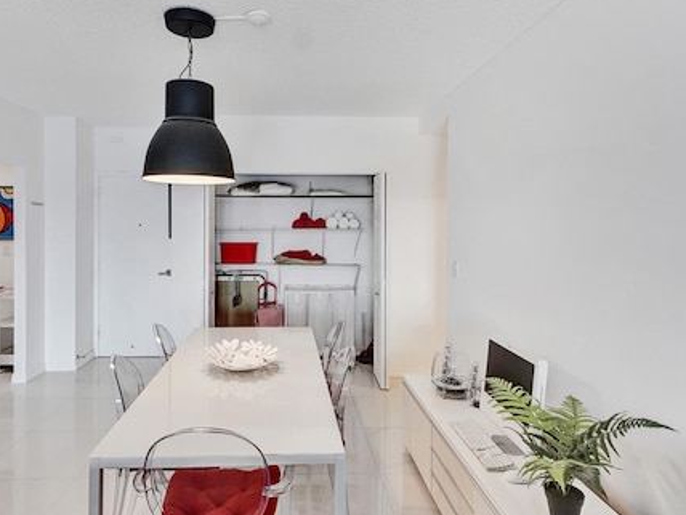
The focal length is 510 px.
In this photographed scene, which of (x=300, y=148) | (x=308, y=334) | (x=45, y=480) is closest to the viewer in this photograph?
(x=45, y=480)

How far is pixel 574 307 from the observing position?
7.58ft

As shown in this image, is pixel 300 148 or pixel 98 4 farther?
pixel 300 148

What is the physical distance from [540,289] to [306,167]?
2.87 metres

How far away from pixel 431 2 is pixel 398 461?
8.55 feet

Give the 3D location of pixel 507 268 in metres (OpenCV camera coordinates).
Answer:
(0.93, 0.06, 2.98)

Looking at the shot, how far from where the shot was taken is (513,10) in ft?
8.17

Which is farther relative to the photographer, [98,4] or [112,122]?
[112,122]

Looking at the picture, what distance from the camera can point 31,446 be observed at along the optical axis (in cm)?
324

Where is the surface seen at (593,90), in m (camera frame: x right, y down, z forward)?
(1.02, -0.69, 2.15)

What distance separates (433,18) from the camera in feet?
8.43

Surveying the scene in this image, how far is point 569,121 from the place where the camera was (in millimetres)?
2334

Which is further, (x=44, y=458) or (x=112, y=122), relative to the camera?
(x=112, y=122)

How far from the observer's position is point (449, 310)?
399 cm

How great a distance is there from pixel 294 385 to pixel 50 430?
7.26 feet

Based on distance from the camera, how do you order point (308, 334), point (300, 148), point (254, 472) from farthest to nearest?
point (300, 148) → point (308, 334) → point (254, 472)

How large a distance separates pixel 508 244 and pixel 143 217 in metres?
3.86

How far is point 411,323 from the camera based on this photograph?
16.5 ft

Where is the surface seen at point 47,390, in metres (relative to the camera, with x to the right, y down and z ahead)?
(-2.61, 1.17, 4.30)

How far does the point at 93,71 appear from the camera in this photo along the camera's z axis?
130 inches

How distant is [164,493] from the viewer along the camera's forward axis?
190 centimetres

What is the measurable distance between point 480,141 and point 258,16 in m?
1.68

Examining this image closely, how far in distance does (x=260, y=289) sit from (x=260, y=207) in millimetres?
935
